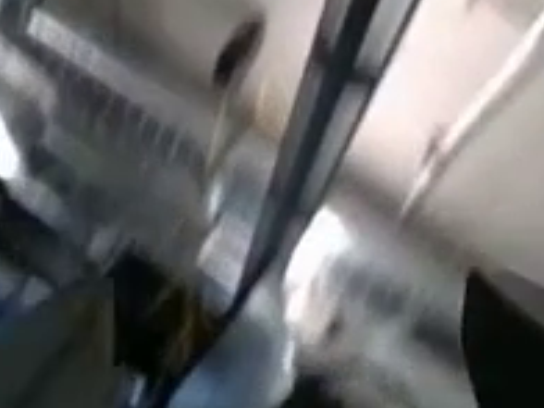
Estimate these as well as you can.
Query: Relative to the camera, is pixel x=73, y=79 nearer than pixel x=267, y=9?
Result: no
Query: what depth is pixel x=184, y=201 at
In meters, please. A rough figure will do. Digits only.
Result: 5.6
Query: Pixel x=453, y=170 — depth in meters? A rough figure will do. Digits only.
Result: 4.0
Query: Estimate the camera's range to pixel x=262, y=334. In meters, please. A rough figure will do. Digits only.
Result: 1.3
